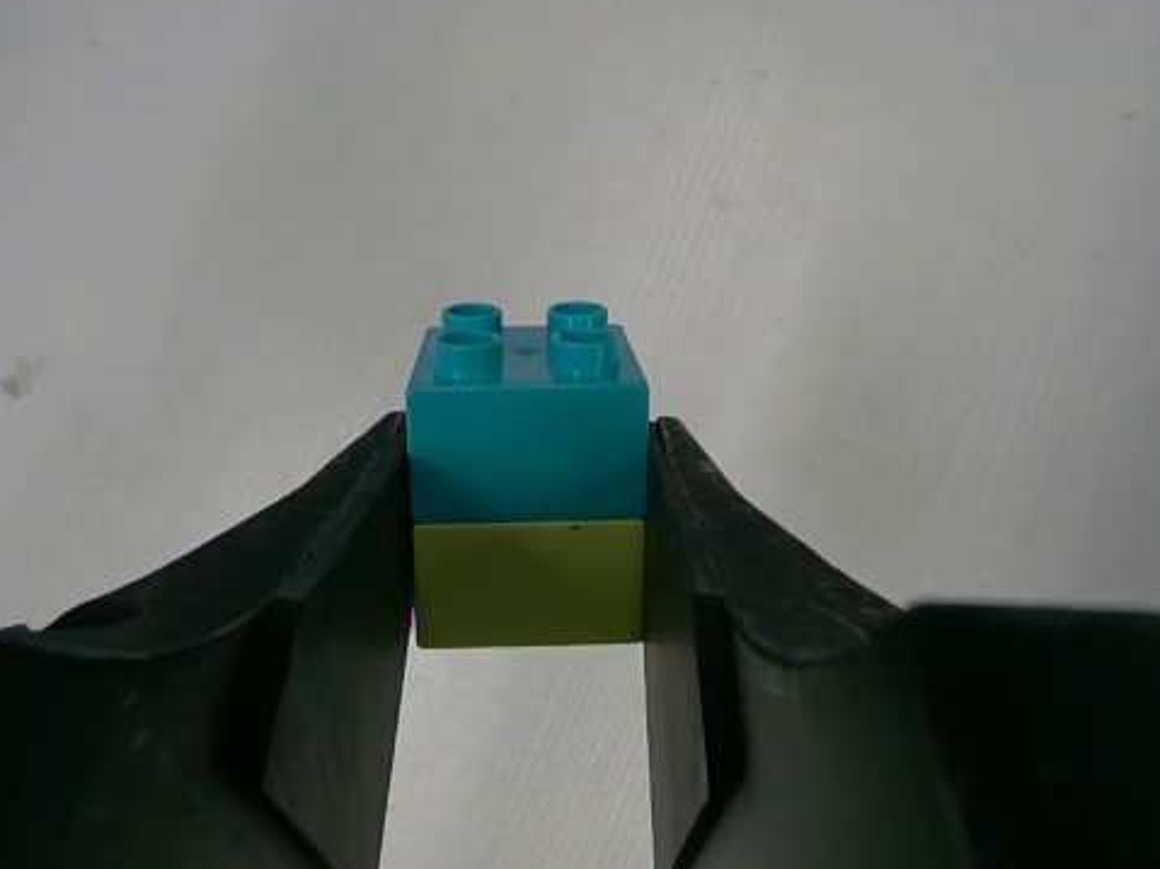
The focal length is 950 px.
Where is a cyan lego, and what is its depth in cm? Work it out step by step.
Pixel: (529, 415)
Edges: (407, 414), (647, 410)
Size in pixels = sqrt((647 - 407)^2 + (414 - 410)^2) = 240 px
Real size ≈ 3.1 cm
Distance from the camera = focal length * real size / size in pixels = 950 * 3.1 / 240 = 12.3 cm
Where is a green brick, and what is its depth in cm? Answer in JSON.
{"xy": [497, 584], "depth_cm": 12.9}
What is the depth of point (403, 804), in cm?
31.3
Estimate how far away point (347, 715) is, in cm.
9.9
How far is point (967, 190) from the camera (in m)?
0.34
